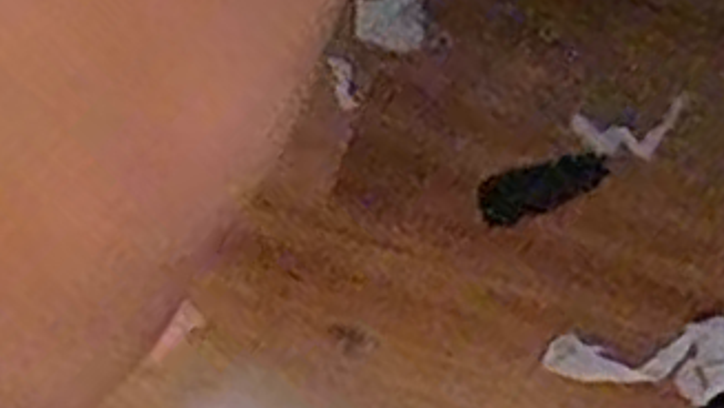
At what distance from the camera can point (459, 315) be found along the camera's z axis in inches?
24.58

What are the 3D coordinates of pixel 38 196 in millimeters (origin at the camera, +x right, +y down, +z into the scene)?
(-151, -4, 608)

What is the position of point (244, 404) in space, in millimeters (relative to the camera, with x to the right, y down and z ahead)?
(-55, 94, 612)

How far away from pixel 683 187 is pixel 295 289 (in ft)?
0.656

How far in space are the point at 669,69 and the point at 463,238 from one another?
0.451 feet

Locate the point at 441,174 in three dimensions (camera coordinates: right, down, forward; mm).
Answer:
(39, -15, 636)

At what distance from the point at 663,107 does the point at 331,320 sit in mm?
199

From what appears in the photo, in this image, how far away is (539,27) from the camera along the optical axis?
655mm

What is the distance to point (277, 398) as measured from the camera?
24.16 inches

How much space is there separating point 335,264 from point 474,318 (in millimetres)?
72

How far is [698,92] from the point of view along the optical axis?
0.657 metres

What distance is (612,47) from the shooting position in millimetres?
659

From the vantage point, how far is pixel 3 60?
24.58 inches

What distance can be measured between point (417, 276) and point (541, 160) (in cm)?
8.6

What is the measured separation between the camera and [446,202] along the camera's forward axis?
63.4 cm

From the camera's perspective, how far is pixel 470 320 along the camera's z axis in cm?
62.4

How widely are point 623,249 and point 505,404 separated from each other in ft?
0.318

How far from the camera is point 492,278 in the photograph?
0.629m
